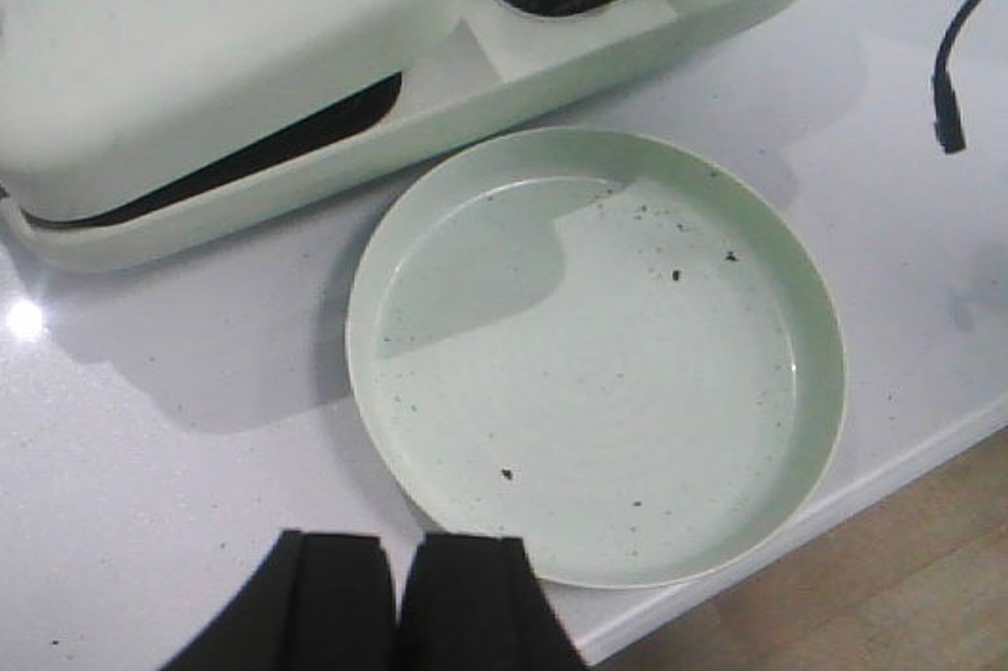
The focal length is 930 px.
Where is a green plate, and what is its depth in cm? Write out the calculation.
Pixel: (592, 357)
Edges: (372, 239), (823, 473)
Apparent span = sqrt((823 - 372)**2 + (473 - 239)**2) = 508 px
Real span ~ 18.7 cm
Depth = focal length * real span / apparent span = 930 * 18.7 / 508 = 34.2 cm
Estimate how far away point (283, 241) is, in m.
0.381
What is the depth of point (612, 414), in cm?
35.8
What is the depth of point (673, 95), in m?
0.416
